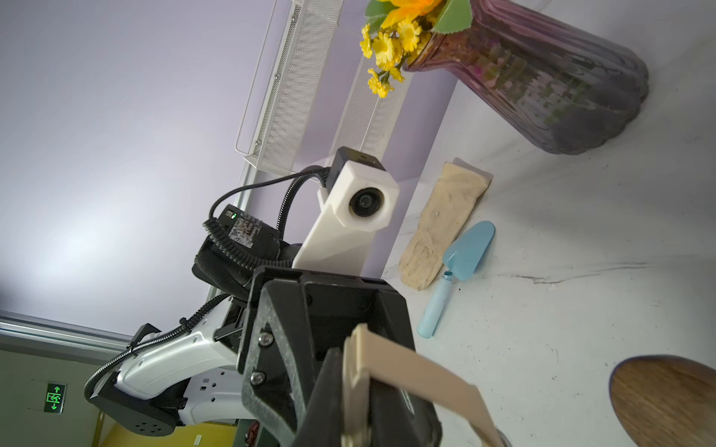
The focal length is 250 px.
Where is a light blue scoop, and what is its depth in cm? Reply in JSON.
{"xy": [461, 258], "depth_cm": 37.1}
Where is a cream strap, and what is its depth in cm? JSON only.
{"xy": [374, 357], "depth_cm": 7.4}
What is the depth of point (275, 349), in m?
0.137
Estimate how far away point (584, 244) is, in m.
0.249
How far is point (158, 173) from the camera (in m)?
0.577
